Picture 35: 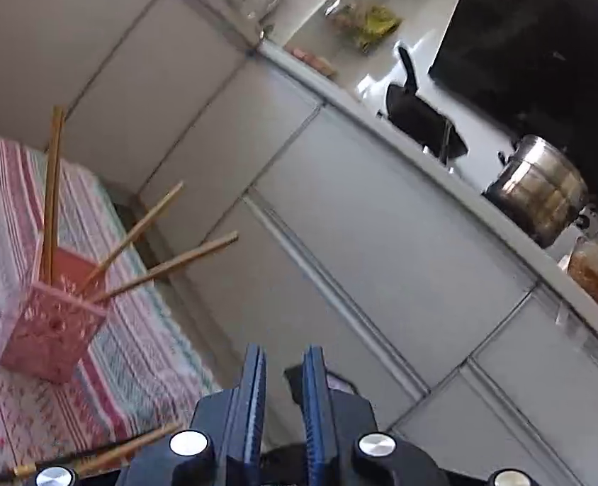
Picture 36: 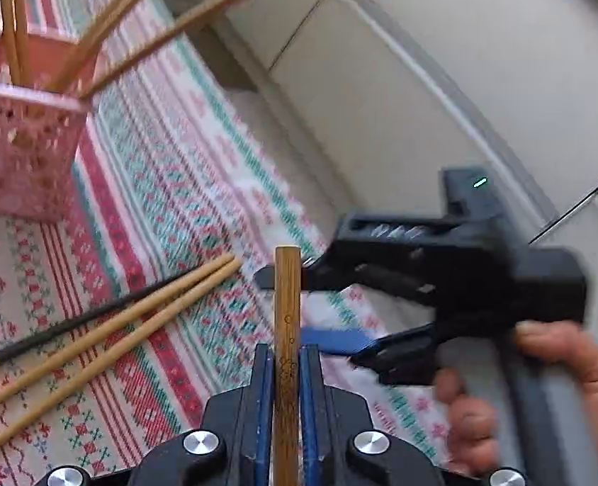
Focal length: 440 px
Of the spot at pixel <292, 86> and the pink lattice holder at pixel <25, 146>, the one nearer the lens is the pink lattice holder at pixel <25, 146>.
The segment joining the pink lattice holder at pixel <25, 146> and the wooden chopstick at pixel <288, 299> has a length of 0.161 m.
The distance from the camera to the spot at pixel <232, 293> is 0.289 m.
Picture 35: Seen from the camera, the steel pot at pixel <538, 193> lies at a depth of 1.000 m.
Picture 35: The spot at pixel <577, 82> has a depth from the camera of 1.112 m.
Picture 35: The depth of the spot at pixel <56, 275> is 0.345 m.
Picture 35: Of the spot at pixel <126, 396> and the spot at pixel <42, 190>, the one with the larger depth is the spot at pixel <42, 190>.
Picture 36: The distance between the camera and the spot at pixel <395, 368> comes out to 0.232 m.
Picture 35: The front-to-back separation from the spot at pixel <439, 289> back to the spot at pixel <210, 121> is 0.454 m.
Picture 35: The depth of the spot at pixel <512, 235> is 0.804 m.
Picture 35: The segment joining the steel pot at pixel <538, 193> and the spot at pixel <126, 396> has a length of 1.035 m.
